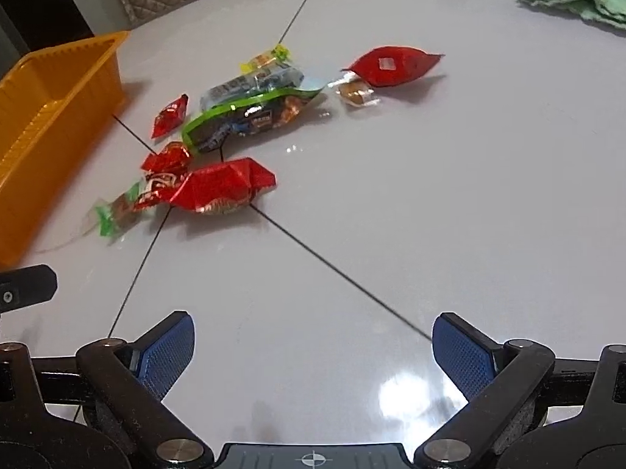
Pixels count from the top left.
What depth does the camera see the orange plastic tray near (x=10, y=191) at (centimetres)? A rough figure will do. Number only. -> 32
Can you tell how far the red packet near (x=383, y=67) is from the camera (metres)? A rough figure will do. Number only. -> 0.32
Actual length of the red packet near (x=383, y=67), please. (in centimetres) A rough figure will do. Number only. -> 7
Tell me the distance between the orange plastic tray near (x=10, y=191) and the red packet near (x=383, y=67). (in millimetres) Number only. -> 316
